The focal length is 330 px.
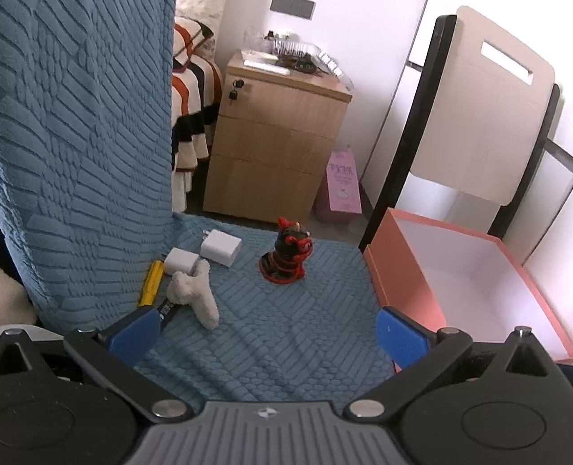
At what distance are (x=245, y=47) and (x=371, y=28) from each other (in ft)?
1.893

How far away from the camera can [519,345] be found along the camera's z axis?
0.272 feet

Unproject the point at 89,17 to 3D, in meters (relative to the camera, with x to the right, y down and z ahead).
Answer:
(-0.162, -0.182, 0.202)

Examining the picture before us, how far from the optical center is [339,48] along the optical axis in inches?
51.84

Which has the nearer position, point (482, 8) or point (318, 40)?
point (482, 8)

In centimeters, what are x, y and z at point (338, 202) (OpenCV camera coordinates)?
(22.4, -12.8, 142.8)

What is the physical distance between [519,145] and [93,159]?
751 mm

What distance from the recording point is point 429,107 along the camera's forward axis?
521 millimetres

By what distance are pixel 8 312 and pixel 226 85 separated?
941 mm

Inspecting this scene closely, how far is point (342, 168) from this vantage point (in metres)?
1.496

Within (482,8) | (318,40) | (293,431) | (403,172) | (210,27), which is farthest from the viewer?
(318,40)

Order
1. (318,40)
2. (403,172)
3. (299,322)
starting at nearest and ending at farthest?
(299,322) < (403,172) < (318,40)

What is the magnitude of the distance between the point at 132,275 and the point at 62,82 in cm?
27.1

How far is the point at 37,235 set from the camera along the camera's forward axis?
0.643ft

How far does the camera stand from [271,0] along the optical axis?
3.830 feet

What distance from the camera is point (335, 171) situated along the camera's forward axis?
1.481 meters

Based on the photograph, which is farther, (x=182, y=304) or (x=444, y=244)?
(x=444, y=244)

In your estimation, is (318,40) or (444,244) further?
(318,40)

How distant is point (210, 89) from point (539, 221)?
1.085 m

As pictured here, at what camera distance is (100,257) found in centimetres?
30.9

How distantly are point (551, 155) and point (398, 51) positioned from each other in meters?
1.023

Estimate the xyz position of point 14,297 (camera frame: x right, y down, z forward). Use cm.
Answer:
(-24.6, 6.0, 22.6)

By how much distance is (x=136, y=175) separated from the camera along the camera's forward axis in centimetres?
39.5
